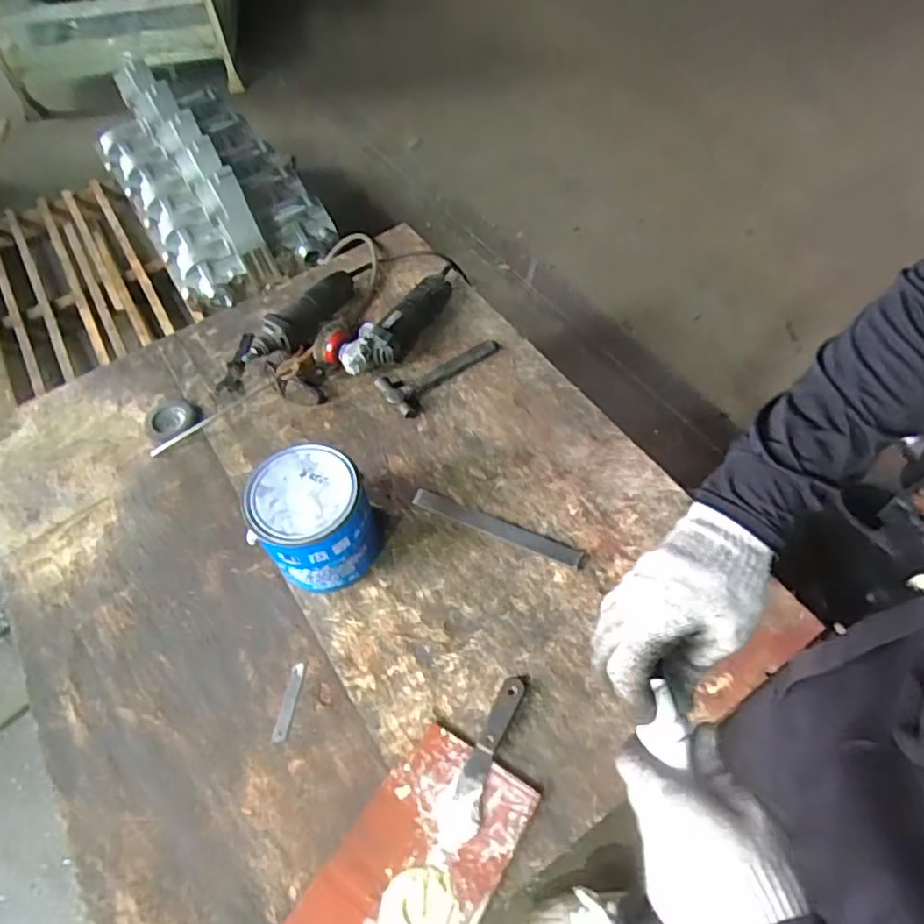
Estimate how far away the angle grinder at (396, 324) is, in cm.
113.4
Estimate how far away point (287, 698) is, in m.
0.811
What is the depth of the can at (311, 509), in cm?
86.6
